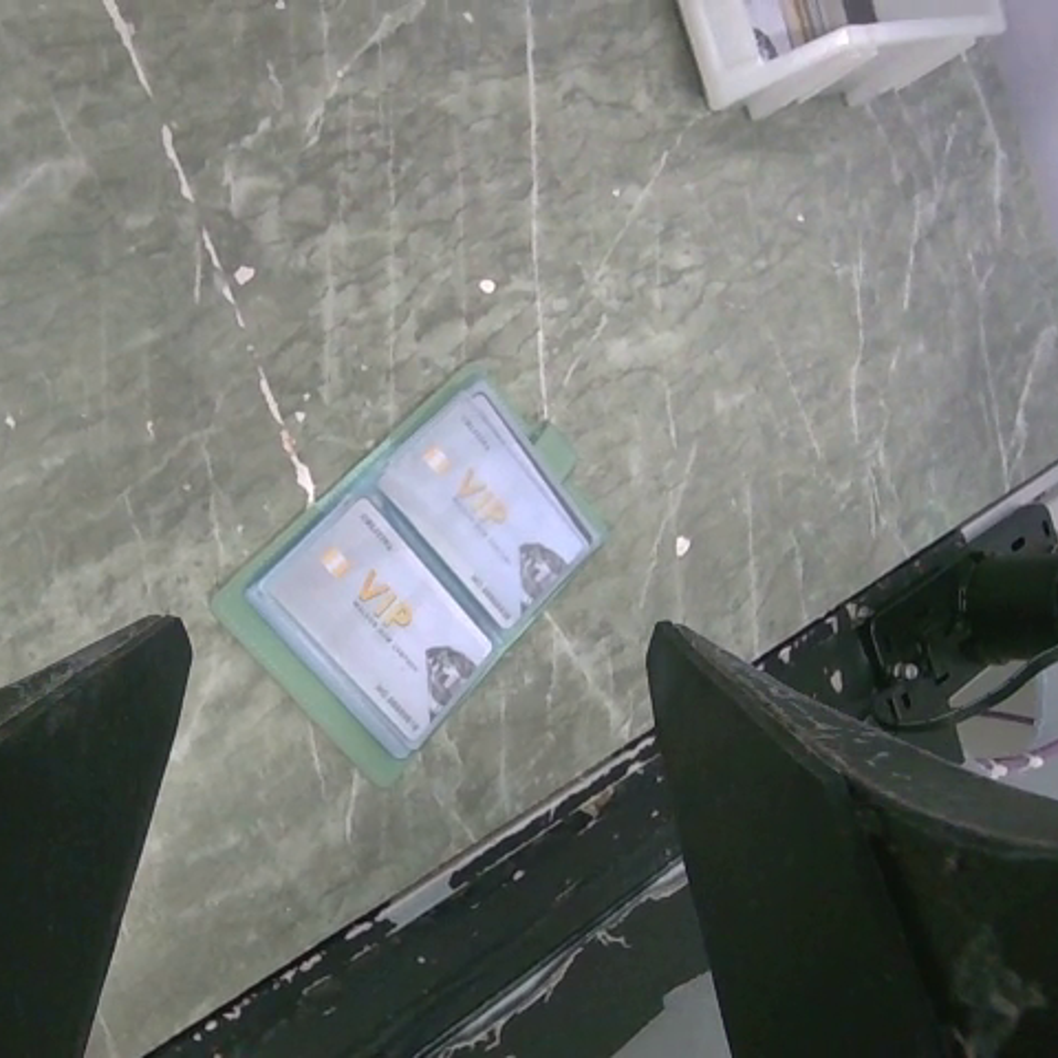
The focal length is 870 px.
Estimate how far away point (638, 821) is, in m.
0.41
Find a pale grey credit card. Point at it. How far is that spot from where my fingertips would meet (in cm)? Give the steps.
Where the fingertips would meet: at (456, 643), depth ~ 14.9 cm
Pale grey credit card: at (463, 479), depth ~ 36.4 cm
Forward = object depth - fingertip depth = 36.4 - 14.9 = 21.5 cm
Right of the fingertips ~ 0.5 cm
Down from the fingertips ~ -4.2 cm
Distance = sqrt(forward**2 + right**2 + down**2) = sqrt(21.5**2 + 0.5**2 + (-4.2)**2) = 21.9 cm
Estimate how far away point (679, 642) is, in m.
0.13
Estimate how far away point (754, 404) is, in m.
0.47
